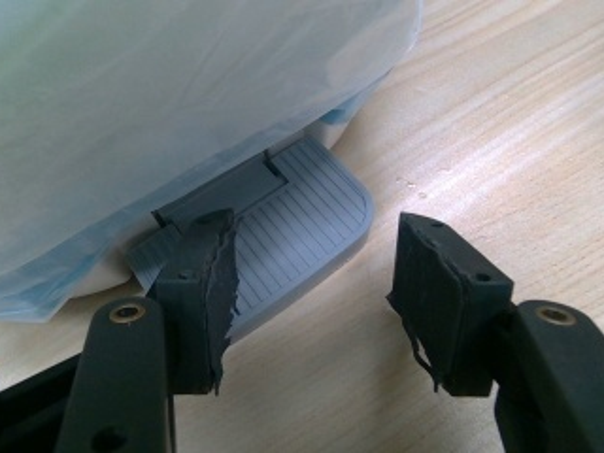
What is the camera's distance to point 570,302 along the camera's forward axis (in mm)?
112

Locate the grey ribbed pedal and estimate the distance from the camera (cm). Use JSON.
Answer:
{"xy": [299, 221], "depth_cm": 11.9}

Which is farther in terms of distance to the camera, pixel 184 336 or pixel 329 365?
pixel 329 365

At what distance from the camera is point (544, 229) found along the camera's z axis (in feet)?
0.41

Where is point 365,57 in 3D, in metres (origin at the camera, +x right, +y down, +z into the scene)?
(0.013, -0.035, 0.085)

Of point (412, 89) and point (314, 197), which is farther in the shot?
point (412, 89)

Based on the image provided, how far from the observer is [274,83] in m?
0.07

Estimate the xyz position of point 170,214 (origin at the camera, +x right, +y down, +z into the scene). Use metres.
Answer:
(-0.035, -0.003, 0.107)

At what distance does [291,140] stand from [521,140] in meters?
0.08

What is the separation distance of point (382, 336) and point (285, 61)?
0.08m

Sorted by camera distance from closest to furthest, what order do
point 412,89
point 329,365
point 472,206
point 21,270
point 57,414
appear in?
point 57,414
point 21,270
point 329,365
point 472,206
point 412,89

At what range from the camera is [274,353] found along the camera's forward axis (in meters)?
0.11

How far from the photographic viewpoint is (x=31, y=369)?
11.7 centimetres

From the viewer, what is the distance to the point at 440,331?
0.08 m

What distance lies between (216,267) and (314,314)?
4.6cm

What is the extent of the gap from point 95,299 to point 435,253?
3.75 inches

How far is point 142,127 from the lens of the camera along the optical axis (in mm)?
66

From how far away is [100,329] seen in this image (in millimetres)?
63
